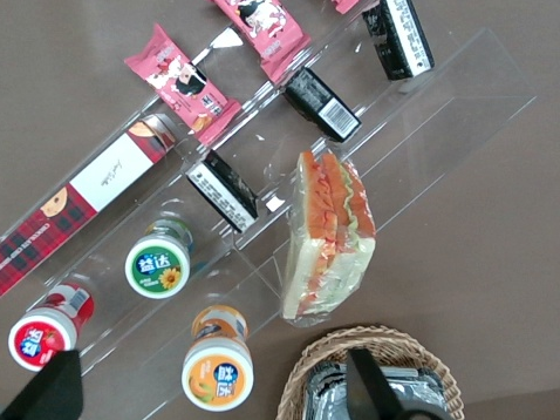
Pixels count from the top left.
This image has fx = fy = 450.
- Measured only along the gripper's pointing direction, how far away from the fingertips is the orange cup at pixel [217, 366], in cm?
- 17.4 cm
- The orange cup at pixel [217, 366] - right of the hand or not?
- No
- As seen by the hand camera, should the hand move up or down to line up on the orange cup at pixel [217, 366]?
- Down
